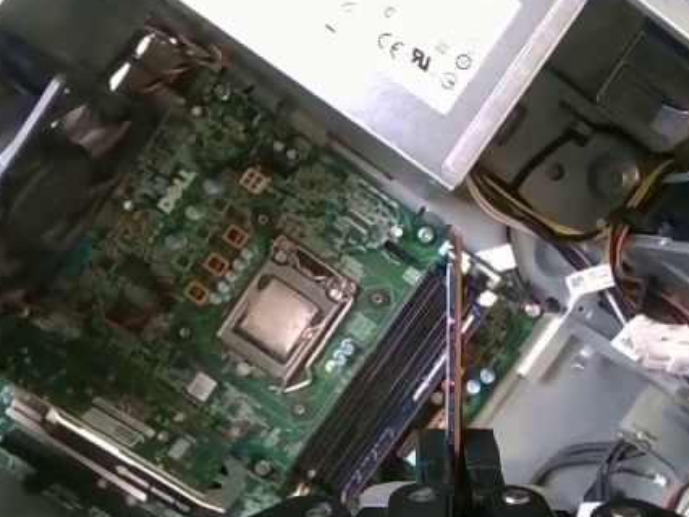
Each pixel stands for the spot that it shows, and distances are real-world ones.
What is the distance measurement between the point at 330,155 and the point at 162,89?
9.0 cm

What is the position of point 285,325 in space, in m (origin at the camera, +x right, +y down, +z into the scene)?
(-0.031, 0.036, 0.349)

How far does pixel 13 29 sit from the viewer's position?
208mm

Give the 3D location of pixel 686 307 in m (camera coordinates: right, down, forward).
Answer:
(0.193, 0.028, 0.344)

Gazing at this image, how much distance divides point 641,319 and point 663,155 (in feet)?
0.441

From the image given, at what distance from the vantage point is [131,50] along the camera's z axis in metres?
0.284

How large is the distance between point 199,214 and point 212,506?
0.145 m

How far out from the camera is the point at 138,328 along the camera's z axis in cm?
35.6

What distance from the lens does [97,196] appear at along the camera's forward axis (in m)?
0.296

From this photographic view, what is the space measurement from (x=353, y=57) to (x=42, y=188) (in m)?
0.128

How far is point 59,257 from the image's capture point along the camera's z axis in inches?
11.82

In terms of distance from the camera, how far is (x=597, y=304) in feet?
1.144

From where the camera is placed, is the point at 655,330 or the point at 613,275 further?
the point at 613,275

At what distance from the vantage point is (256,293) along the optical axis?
347mm

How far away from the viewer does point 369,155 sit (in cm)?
34.8

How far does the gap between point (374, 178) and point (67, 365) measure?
18.1 cm

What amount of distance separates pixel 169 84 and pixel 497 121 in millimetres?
183

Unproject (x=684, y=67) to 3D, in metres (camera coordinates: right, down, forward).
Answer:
(0.109, -0.062, 0.194)

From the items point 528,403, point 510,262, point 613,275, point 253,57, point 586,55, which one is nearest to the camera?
point 253,57

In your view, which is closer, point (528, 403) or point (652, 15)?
point (652, 15)

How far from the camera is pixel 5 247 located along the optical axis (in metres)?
0.251

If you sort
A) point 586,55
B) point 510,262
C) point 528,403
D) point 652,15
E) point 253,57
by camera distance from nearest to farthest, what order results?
point 652,15, point 253,57, point 586,55, point 510,262, point 528,403

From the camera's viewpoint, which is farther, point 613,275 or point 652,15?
point 613,275
